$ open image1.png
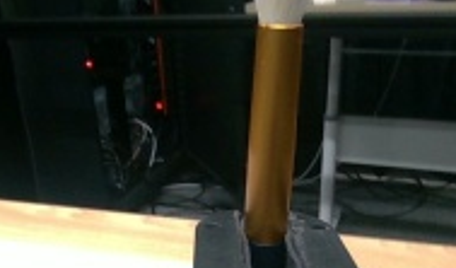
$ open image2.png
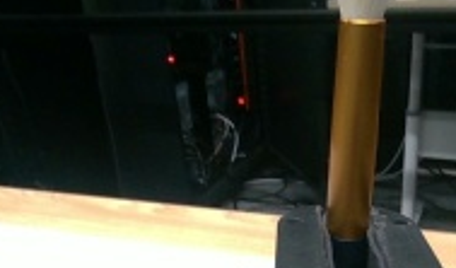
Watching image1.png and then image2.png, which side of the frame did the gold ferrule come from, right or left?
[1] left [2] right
1
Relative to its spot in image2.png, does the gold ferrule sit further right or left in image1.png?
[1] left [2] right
1
